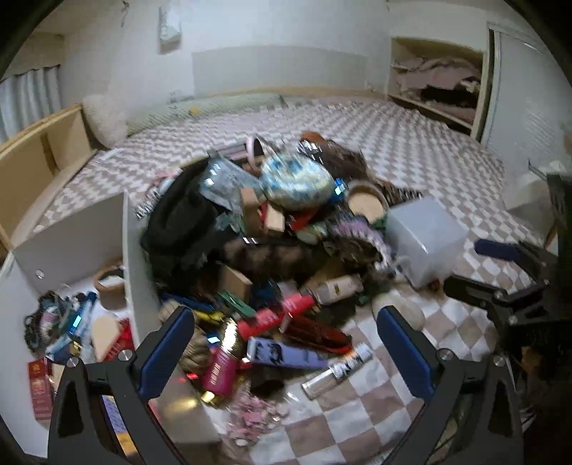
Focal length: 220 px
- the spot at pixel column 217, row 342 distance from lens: 19.5 cm
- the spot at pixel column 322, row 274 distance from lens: 23.8 cm
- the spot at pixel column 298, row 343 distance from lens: 19.6 cm
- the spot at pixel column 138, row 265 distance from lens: 18.3 cm
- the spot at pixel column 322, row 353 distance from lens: 19.5 cm
